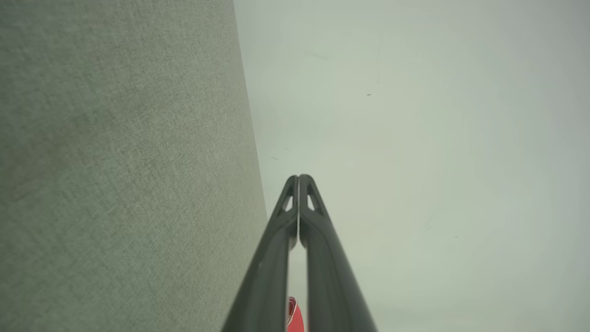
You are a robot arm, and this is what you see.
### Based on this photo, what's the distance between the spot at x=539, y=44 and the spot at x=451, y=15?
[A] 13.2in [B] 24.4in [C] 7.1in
C

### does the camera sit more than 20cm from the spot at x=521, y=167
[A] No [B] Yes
B

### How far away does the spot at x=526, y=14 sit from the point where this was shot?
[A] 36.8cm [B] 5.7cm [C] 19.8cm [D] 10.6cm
A

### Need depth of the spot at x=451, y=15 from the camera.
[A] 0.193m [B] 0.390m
B

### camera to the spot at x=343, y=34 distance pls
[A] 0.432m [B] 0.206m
A

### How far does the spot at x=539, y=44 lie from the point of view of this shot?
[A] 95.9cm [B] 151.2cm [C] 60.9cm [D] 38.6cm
D

